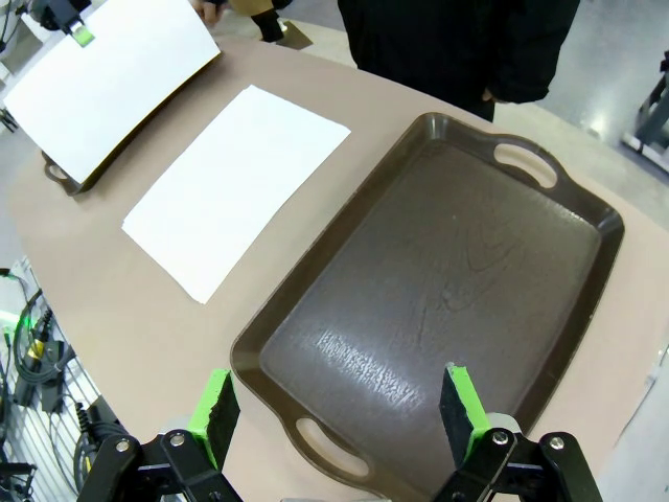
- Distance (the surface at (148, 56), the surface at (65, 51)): 142 millimetres.
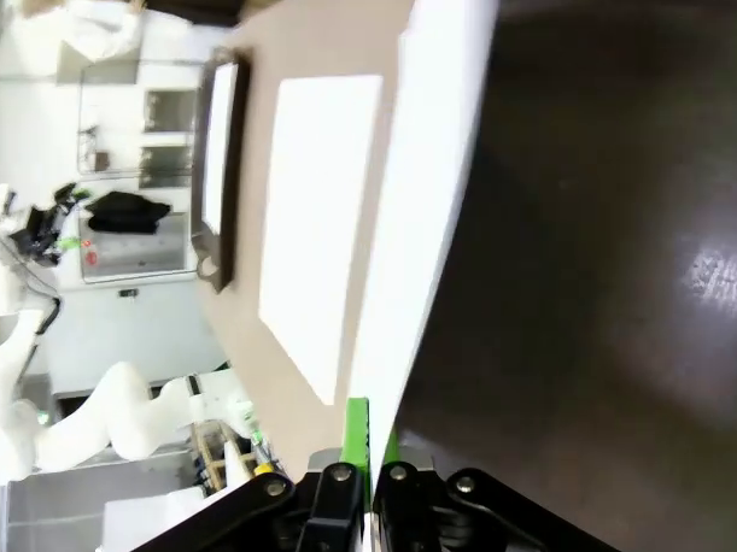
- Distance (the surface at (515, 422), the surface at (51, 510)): 4254 millimetres.
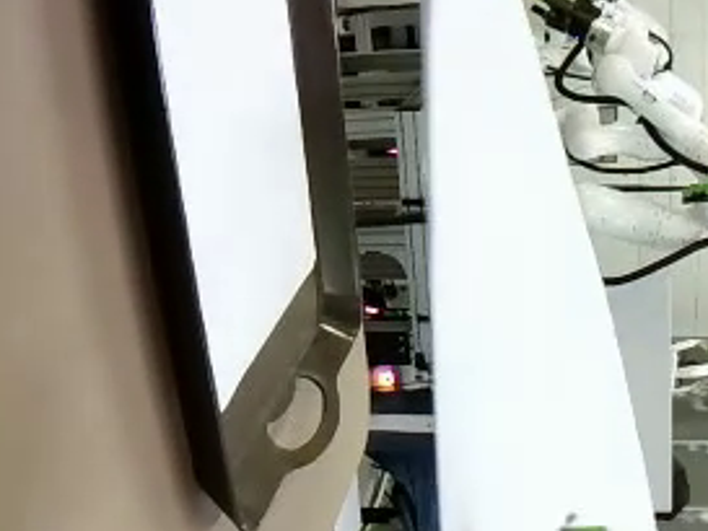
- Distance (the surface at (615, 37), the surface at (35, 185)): 2115 millimetres.
